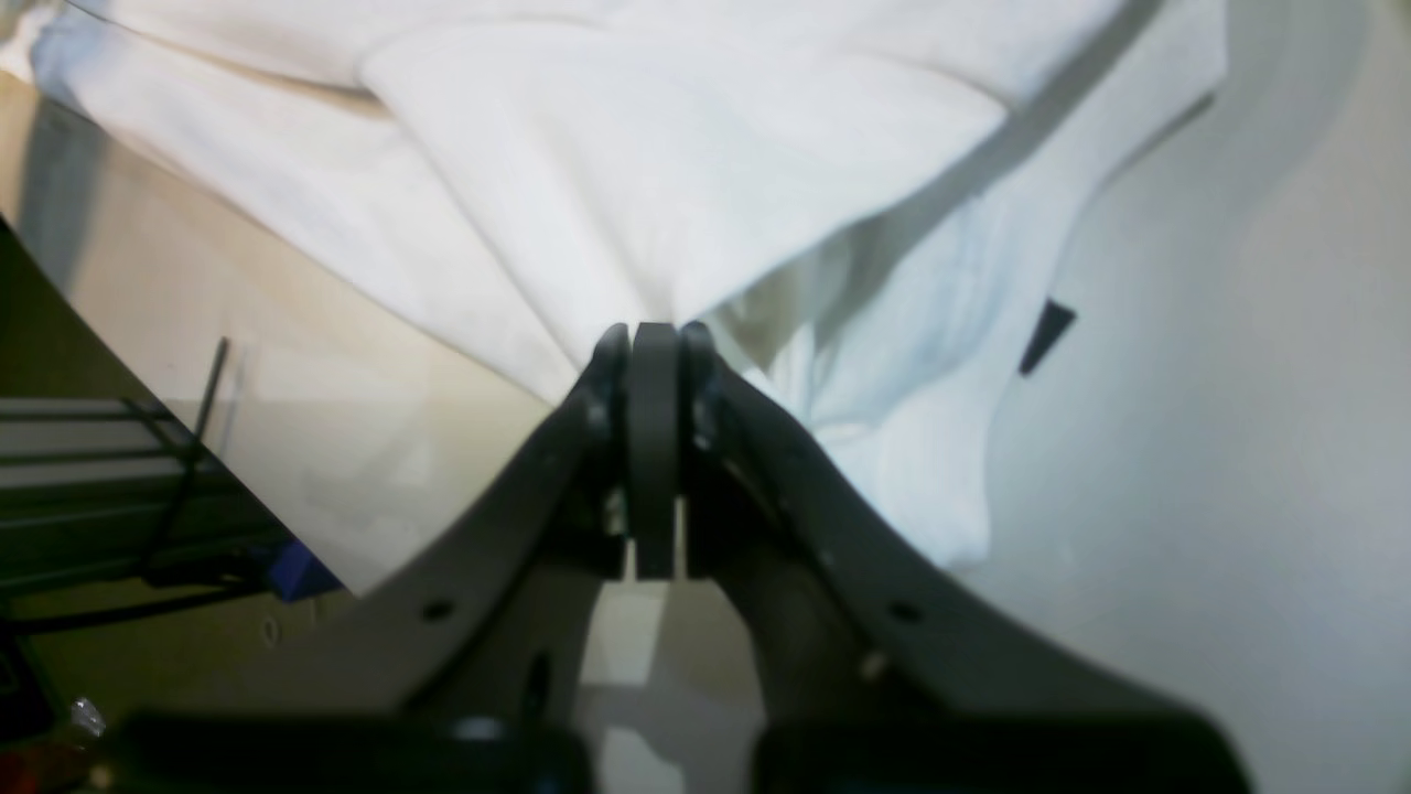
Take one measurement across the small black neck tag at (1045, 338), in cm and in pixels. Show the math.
True span ~ 2.2 cm
Endpoints: (1026, 375), (1063, 305)
Span in the image = sqrt((1063 - 1026)**2 + (375 - 305)**2) = 79 px
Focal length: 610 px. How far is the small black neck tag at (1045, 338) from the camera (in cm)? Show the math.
Distance from the camera = focal length * true span / span in the image = 610 * 2.2 / 79 = 17.0 cm
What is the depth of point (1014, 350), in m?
0.17
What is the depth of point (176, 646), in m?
1.14
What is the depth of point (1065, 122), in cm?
15.8
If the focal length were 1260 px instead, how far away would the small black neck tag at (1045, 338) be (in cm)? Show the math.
Distance from the camera = focal length * true span / span in the image = 1260 * 2.2 / 79 = 35.1 cm
